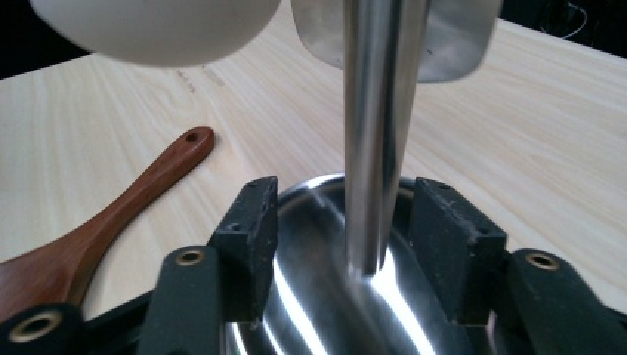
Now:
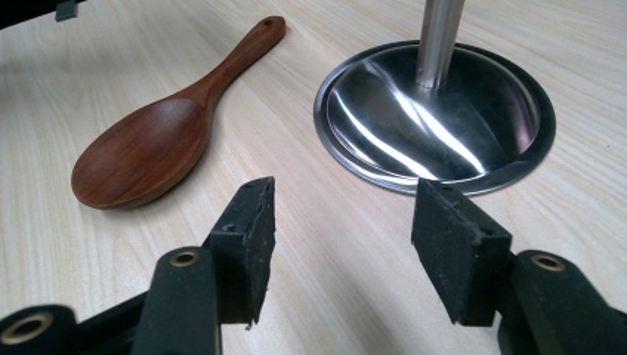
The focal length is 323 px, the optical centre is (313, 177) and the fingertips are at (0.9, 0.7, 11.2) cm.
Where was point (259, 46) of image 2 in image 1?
[174, 170]
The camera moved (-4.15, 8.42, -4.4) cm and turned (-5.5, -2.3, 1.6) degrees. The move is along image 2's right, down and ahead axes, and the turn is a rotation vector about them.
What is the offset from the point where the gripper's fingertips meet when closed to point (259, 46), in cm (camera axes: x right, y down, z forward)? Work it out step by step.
Same point in image 1: (174, 170)
Lens distortion: small
Corrected for the turn = (174, 170) rotated by (5.5, 2.3, -1.6) degrees = (188, 143)
Shift in y = 143 − 46 = 97 px
Pixels from centre = 143 − 177 = -34 px
Depth = (focal length × move down − pixels from centre × move ahead) / shift = (323 × 8.42 − (-34) × (-4.4)) / 97 = (2719.66 − 149.6) / 97 = 2570.06 / 97 = 26.5 cm
Right of the camera = (x − centre x) × depth / focal length = (259 − 313) × 26.5 / 323 = -4.4 cm
Down from the camera = (y − centre y) × depth / focal length = (46 − 177) × 26.5 / 323 = -10.7 cm
Offset = (right, down, depth) − fingertips = (-4.4, -10.7, 26.5) − (0.9, 0.7, 11.2) = (-5.3, -11.4, 15.3) cm
Would closing now pinch that exact spot? no
